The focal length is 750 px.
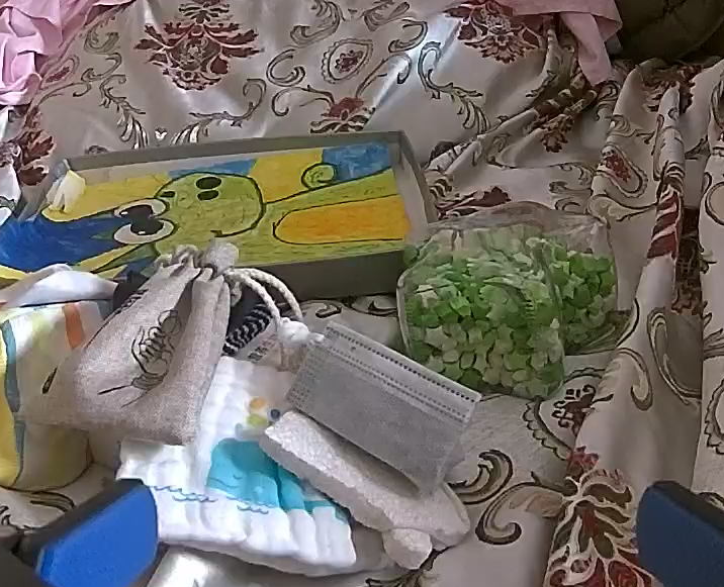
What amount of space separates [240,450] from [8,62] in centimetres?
86.3

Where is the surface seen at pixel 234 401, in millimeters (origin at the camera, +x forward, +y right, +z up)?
(358, -62, -52)

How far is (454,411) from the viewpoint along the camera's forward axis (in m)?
0.32

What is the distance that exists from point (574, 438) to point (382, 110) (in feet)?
1.62

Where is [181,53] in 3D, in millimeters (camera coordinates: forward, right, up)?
(881, -225, 298)

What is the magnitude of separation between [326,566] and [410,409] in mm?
78

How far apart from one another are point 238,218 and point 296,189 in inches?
2.89

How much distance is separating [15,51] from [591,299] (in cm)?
88.4

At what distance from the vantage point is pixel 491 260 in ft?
1.49

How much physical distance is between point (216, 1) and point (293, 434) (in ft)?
2.48

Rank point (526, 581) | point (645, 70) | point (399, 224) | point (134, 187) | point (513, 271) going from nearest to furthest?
point (526, 581)
point (513, 271)
point (399, 224)
point (134, 187)
point (645, 70)

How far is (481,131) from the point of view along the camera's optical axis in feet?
2.57

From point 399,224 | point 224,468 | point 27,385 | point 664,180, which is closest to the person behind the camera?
point 224,468

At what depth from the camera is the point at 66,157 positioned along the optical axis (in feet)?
2.48

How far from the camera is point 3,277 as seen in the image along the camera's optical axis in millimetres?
519

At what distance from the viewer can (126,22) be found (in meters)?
0.93

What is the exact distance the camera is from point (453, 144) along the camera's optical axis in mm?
775

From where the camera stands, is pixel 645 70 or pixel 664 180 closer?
pixel 664 180

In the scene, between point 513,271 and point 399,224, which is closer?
point 513,271

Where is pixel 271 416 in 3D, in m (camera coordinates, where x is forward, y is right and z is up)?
(0.357, -0.044, -0.059)

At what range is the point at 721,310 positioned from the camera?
40.9 cm

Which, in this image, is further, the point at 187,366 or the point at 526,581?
the point at 187,366

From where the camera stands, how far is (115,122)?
30.93 inches
